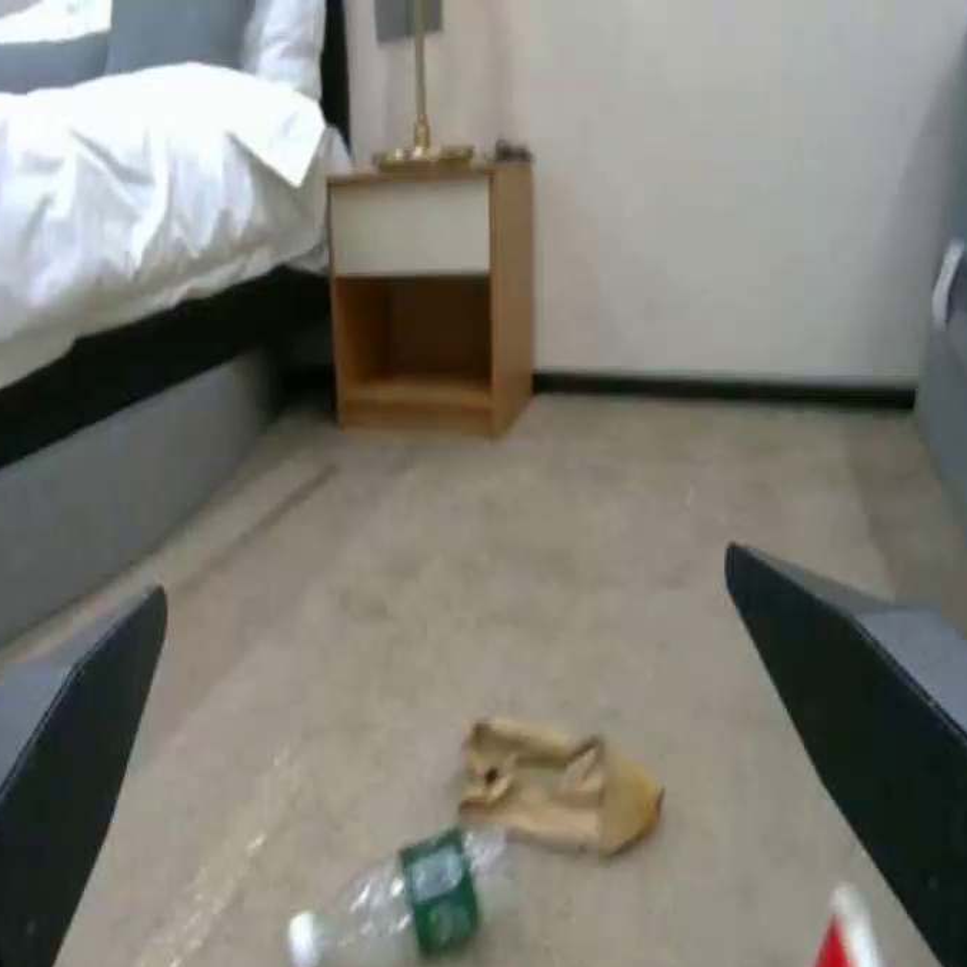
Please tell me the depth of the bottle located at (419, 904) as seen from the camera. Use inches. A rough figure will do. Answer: About 21 inches.
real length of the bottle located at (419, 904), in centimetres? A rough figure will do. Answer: About 17 centimetres.
